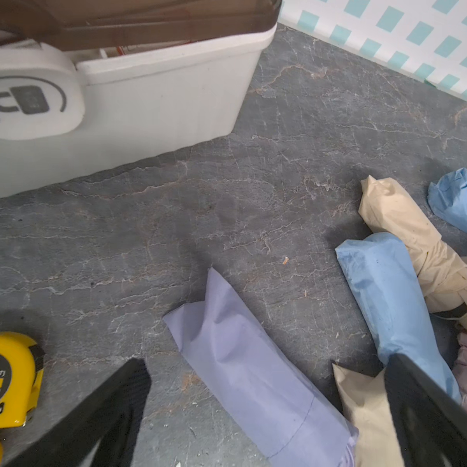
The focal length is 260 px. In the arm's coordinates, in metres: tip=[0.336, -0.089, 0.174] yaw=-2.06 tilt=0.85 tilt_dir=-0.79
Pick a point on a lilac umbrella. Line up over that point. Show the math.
Lilac umbrella: pixel (250, 376)
Spot straight below the gripper: (217, 349)
Gap right in the picture ≈ 0.026 m
Gap up in the picture ≈ -0.018 m
Picture right, in the arm's axes = (cos(yaw), sin(yaw)) = (cos(-2.06), sin(-2.06)) = (-0.470, -0.883)
Picture up, in the arm's axes = (-sin(yaw), cos(yaw)) = (0.883, -0.470)
Move = gap right × picture right + gap up × picture up = 0.026 × (-0.470, -0.883) + (-0.018) × (0.883, -0.470) = (-0.028, -0.014) m
New position = tip + move = (0.336, -0.089) + (-0.028, -0.014) = (0.308, -0.103) m
Distance to move = √((-0.028)² + (-0.014)²) = 0.031 m
Already lined up (within 0.02 m)? 0.031 ≥ 0.02, so no
